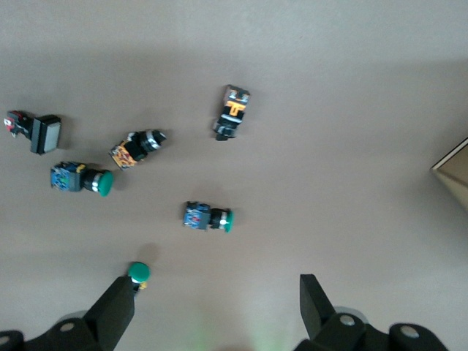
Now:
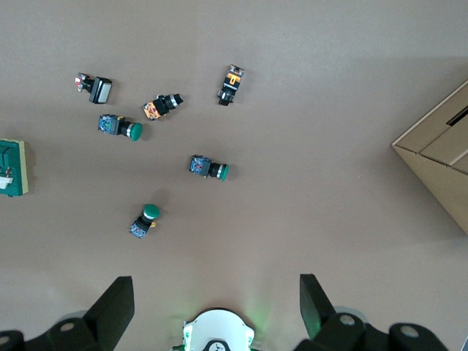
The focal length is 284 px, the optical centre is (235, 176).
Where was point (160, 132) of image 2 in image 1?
[139, 178]
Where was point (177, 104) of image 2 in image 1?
[158, 144]
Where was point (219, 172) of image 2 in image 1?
[223, 223]
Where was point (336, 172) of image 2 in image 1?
[363, 204]
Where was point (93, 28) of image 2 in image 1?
[18, 44]
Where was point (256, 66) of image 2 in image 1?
[263, 84]
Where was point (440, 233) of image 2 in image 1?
out of view
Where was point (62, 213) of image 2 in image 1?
[21, 283]
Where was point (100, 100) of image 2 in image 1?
[47, 148]
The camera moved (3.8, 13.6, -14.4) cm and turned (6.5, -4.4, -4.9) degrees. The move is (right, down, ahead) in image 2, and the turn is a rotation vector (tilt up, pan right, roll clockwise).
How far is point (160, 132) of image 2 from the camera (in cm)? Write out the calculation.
Match in image 1: (139, 178)
Lens distortion: small
With the camera's turn undone = (139, 178) rotated by (-6.5, 4.4, 4.9) degrees = (161, 203)
Shift in y = 203 − 132 = 71 px
Pixels from centre = 203 − 176 = 27 px
Depth = (focal length × move down − pixels from centre × move ahead) / shift = (284 × 13.6 − 27 × (-14.4)) / 71 = (3862.4 − (-388.8)) / 71 = 4251.2 / 71 = 59.9 cm
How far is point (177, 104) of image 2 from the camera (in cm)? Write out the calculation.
Match in image 1: (158, 144)
Lens distortion: small
With the camera's turn undone = (158, 144) rotated by (-6.5, 4.4, 4.9) degrees = (183, 171)
Shift in y = 171 − 104 = 67 px
Pixels from centre = 171 − 176 = -5 px
Depth = (focal length × move down − pixels from centre × move ahead) / shift = (284 × 13.6 − (-5) × (-14.4)) / 67 = (3862.4 − 72) / 67 = 3790.4 / 67 = 56.6 cm
